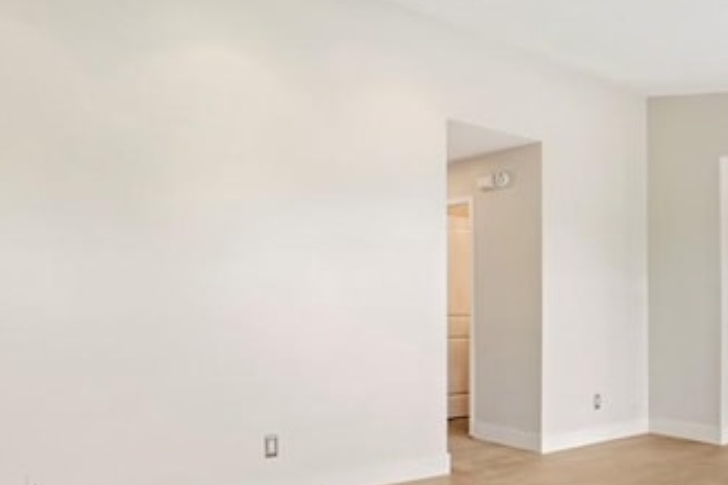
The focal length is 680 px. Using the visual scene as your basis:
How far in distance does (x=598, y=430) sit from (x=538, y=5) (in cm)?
348

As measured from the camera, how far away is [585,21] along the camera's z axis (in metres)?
4.55

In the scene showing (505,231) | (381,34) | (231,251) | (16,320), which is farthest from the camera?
(505,231)

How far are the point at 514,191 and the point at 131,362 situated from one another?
11.3 feet

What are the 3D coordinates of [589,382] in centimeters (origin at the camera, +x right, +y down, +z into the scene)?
(195, 121, 566)

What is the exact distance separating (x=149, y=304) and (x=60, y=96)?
1.08 meters

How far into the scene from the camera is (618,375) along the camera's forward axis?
590 cm

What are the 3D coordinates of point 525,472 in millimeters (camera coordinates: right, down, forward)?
(1153, 1643, 4637)

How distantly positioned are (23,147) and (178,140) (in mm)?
741

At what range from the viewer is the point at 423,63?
15.8 ft

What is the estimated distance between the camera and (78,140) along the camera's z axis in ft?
11.4

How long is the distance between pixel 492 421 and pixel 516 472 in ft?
3.64

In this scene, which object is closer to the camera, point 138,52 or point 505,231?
point 138,52

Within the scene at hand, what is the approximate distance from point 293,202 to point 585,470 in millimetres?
2801

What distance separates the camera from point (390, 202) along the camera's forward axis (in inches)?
180

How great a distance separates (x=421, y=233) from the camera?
15.4 feet

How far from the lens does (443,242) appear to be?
483 centimetres

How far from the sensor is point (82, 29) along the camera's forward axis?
3.57m

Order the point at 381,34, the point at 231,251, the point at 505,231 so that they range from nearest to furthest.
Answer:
the point at 231,251 → the point at 381,34 → the point at 505,231

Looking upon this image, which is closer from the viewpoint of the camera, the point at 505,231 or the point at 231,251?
the point at 231,251

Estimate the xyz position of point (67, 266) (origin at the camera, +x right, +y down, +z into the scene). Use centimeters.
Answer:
(-143, 13, 340)

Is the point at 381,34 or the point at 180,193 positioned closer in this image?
the point at 180,193

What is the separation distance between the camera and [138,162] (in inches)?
143
